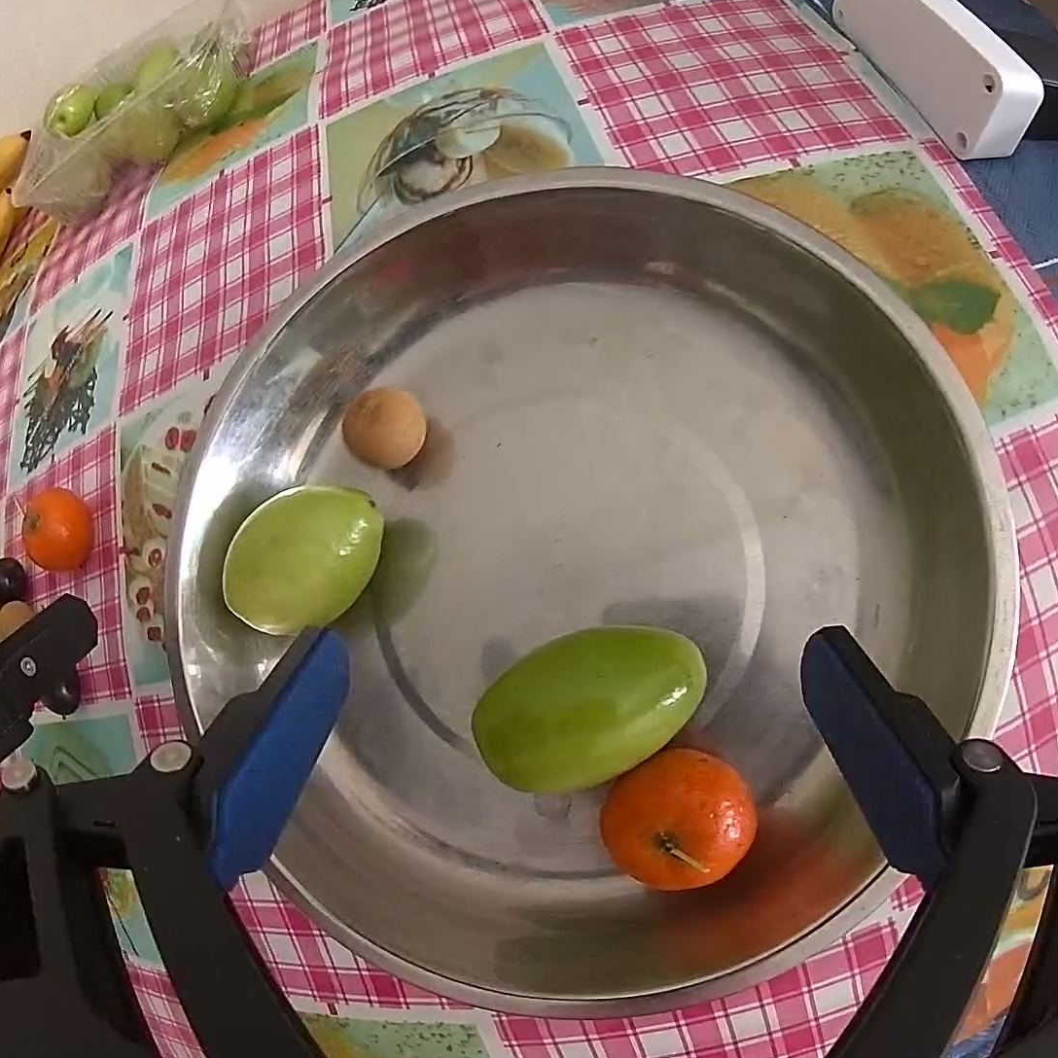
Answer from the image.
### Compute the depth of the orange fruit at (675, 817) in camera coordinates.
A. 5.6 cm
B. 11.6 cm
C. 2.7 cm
B

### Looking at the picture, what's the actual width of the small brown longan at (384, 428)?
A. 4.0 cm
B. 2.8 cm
B

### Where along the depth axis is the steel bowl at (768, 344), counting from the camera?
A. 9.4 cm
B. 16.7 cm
B

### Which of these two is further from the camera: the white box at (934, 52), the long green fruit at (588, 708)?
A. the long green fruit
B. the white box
B

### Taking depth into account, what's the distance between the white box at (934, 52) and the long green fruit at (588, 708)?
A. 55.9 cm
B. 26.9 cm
B

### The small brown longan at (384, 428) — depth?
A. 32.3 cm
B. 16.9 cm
B

